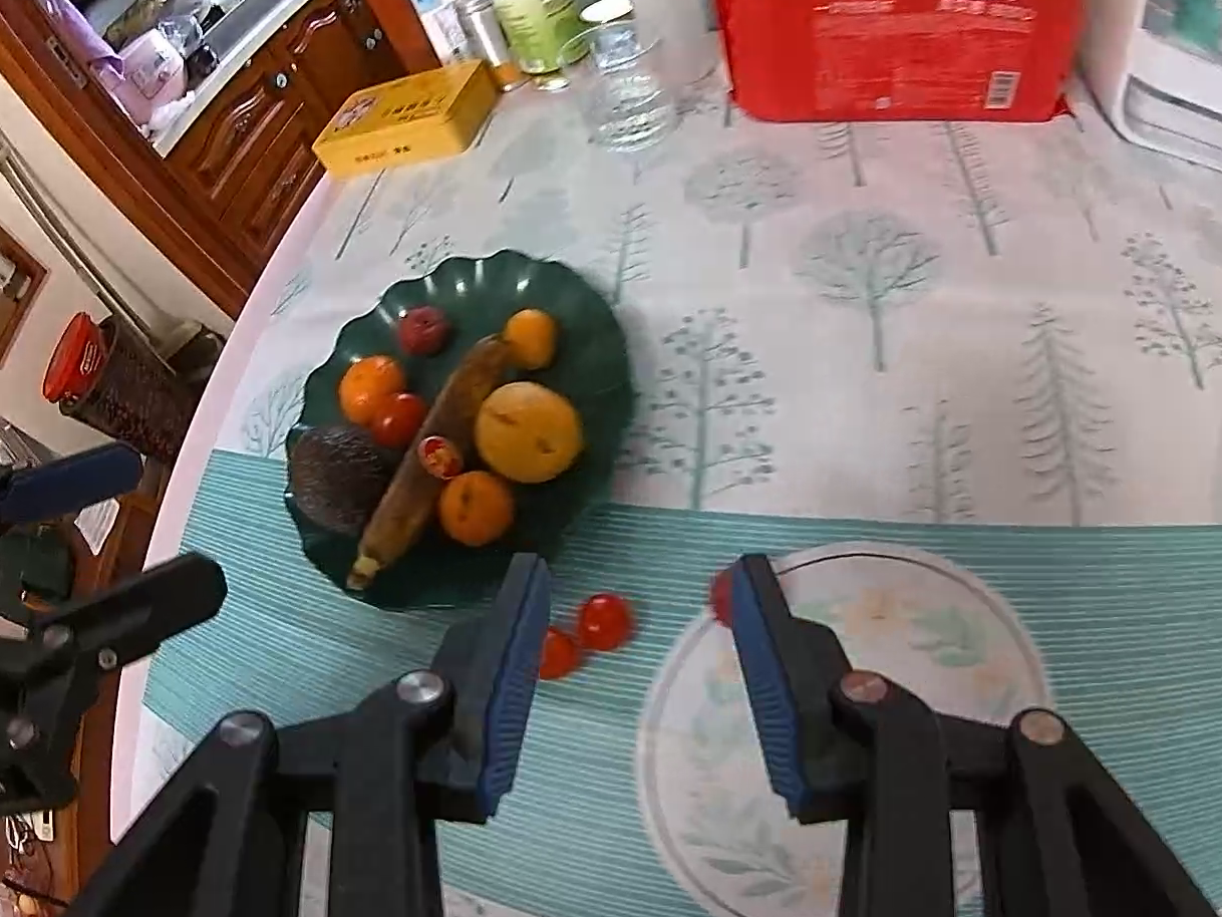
How wide must the gripper open to fit around the small orange fruit at <477, 501> (inches)?
1.6 in
width of the yellow fruit at <527, 428> (inches)?
2.2 in
Which sits in front relative to the camera, the yellow fruit at <527, 428> or the yellow box?
the yellow fruit
